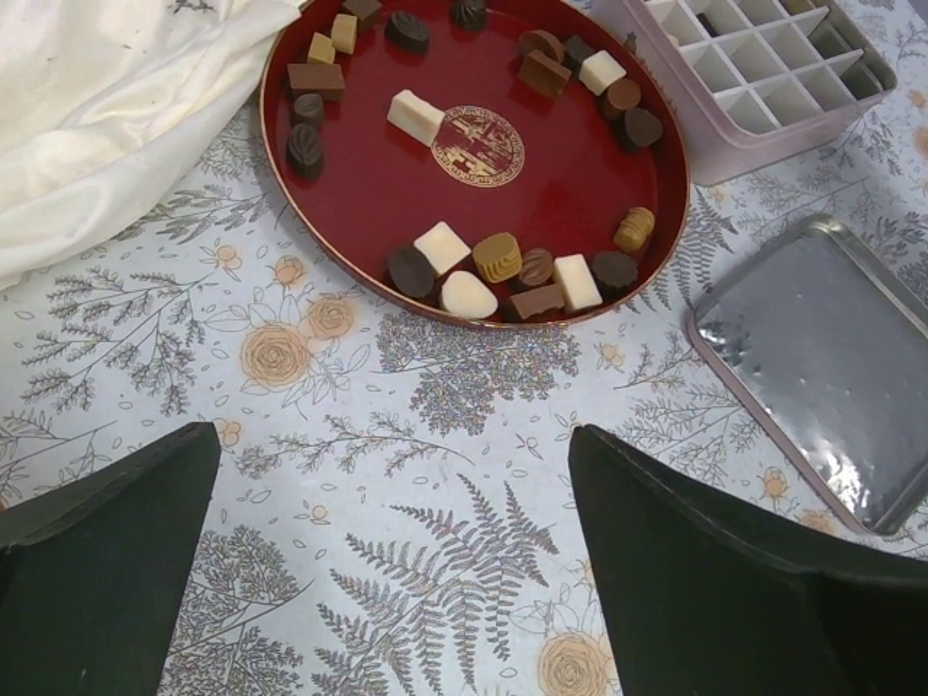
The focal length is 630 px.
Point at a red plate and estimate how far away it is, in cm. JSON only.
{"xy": [564, 181], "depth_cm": 44.4}
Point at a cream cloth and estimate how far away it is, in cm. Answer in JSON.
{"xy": [0, 122], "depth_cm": 34.2}
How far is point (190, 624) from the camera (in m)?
0.30
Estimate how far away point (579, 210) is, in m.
0.44
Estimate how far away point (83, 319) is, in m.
0.34
